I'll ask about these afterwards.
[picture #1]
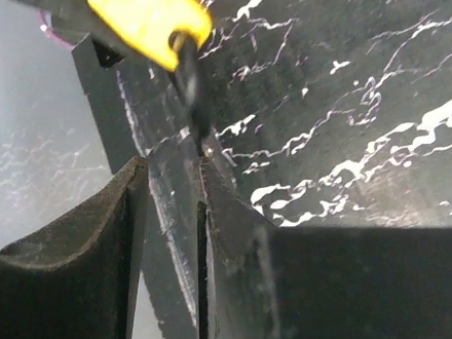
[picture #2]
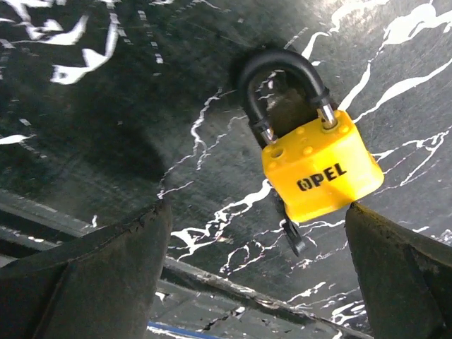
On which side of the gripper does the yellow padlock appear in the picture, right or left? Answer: right
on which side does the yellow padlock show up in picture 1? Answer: left
